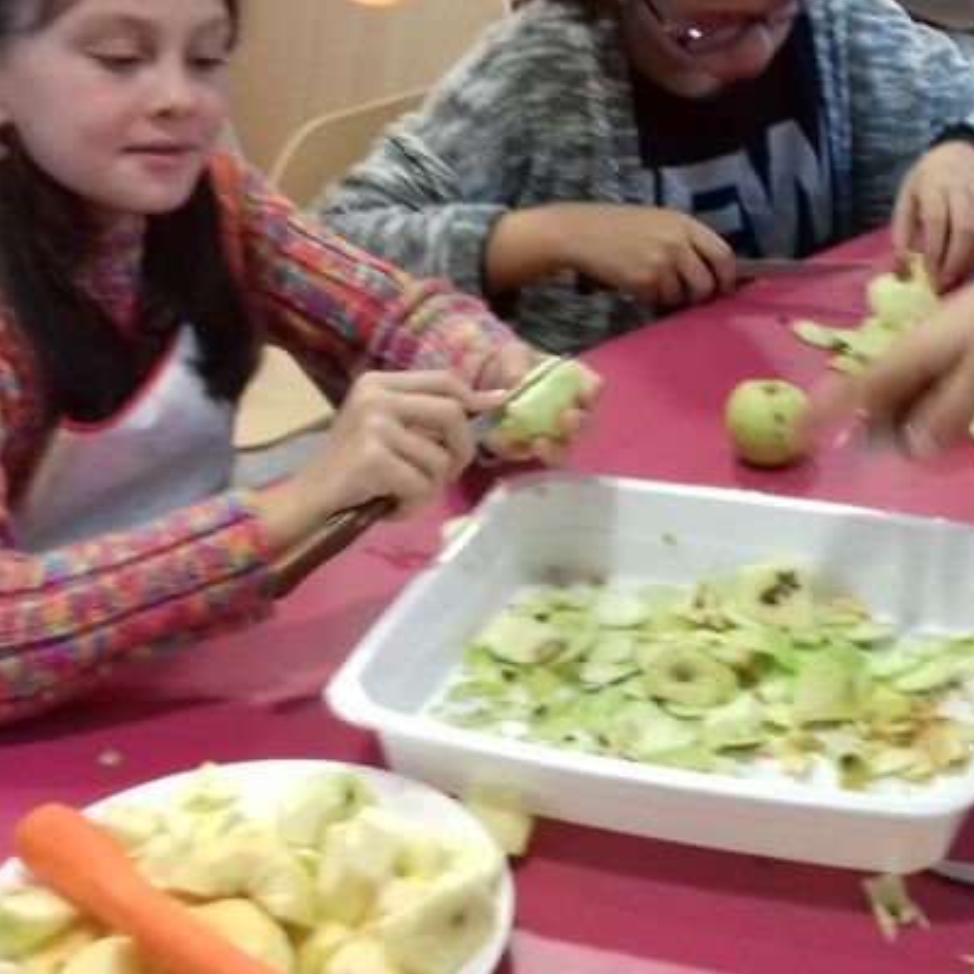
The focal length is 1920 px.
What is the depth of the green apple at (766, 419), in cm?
134.1
